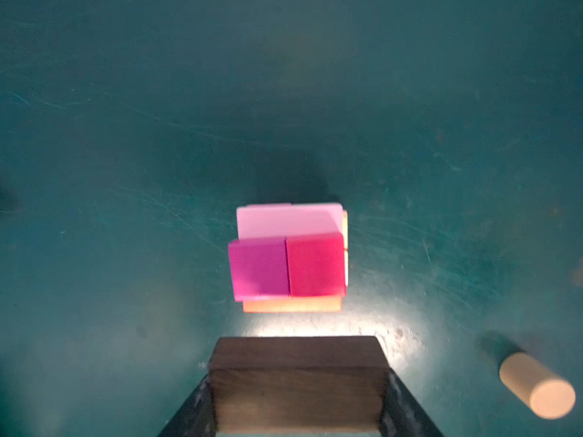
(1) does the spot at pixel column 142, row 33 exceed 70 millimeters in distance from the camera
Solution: yes
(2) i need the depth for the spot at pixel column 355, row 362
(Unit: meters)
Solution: 0.079 meters
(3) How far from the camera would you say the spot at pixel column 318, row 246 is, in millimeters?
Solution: 130 millimeters
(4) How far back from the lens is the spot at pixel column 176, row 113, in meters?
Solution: 0.183 meters
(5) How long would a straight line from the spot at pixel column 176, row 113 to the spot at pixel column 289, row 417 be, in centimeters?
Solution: 18.7 centimeters
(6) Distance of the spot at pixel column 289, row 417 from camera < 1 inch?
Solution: no
